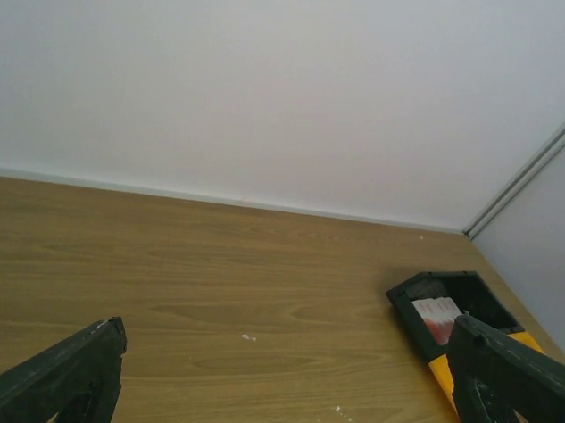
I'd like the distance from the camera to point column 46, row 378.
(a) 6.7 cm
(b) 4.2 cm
(a)

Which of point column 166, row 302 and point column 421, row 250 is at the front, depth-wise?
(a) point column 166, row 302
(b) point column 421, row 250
(a)

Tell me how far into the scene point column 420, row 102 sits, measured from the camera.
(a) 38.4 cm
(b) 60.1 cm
(b)

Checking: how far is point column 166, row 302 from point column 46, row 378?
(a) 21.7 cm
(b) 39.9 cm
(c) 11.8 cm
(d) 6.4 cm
(b)

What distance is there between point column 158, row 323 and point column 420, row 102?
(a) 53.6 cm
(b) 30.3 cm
(a)

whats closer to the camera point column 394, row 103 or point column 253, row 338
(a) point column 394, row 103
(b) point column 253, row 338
(b)

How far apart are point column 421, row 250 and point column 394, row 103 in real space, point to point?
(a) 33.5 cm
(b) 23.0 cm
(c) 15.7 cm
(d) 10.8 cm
(a)

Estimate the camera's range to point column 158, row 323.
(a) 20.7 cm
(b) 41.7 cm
(b)

